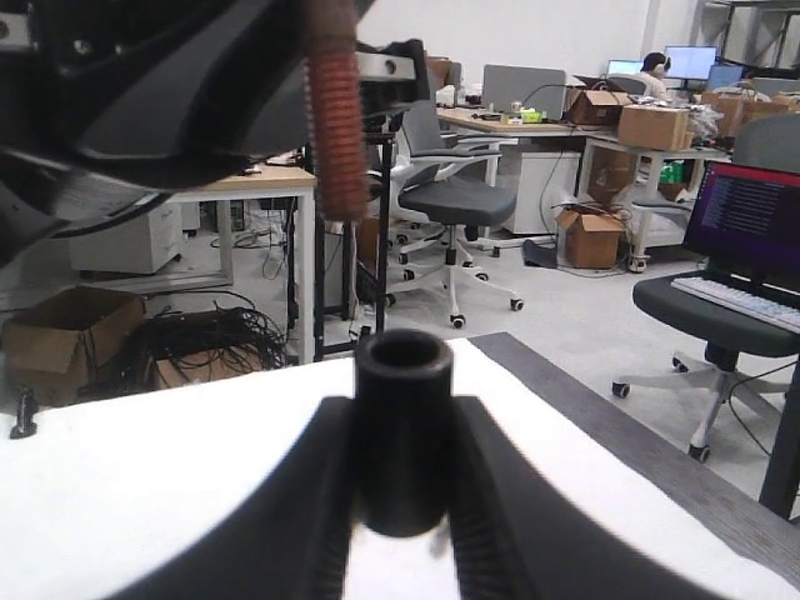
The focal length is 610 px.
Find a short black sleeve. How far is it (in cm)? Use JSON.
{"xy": [403, 375], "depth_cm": 10.1}
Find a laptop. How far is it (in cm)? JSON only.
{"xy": [751, 231], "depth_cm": 195.6}
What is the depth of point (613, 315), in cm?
290.8
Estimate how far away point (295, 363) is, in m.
2.120
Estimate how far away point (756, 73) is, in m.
4.624
